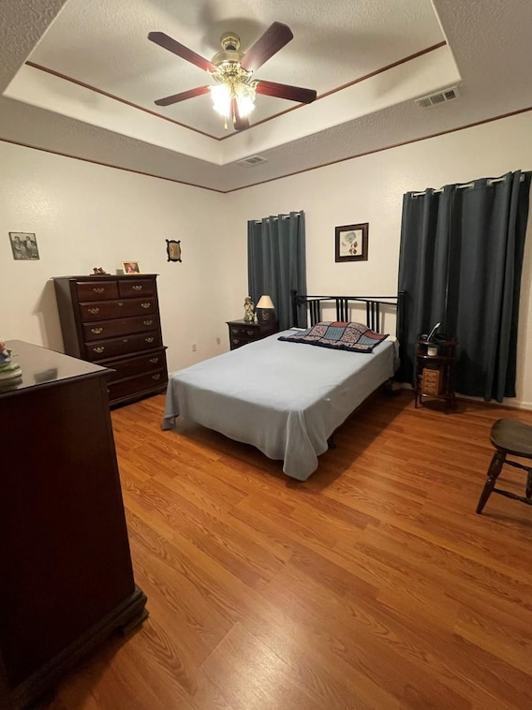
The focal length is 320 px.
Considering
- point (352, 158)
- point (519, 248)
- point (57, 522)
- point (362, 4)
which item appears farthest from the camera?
point (352, 158)

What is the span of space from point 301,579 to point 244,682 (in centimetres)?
43

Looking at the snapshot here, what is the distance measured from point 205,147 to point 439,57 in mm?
2329

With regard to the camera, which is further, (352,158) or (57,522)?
(352,158)

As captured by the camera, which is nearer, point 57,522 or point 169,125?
point 57,522

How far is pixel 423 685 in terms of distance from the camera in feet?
3.64

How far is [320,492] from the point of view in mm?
2043

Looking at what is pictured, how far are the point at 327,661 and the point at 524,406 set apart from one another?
2.87 m

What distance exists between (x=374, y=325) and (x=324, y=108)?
2202mm

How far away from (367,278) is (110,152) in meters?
2.98

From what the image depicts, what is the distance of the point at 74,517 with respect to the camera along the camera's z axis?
1.14 meters

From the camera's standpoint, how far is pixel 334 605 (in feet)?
4.54

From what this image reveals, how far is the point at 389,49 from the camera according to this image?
2062mm

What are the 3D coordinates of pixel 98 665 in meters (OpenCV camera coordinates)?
(-0.60, 1.11, 1.23)

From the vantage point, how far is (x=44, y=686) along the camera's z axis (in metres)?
1.12

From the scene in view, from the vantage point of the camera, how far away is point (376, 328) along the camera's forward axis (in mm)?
3608

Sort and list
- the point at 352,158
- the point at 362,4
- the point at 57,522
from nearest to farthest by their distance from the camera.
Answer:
the point at 57,522
the point at 362,4
the point at 352,158

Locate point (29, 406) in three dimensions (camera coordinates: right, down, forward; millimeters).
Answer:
(-711, 149, 995)

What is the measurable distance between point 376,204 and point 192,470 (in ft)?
10.4

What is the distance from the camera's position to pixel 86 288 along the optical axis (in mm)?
3037

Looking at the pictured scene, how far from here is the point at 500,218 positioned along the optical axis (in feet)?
8.55

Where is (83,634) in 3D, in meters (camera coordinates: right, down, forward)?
(-0.65, 0.99, 1.21)
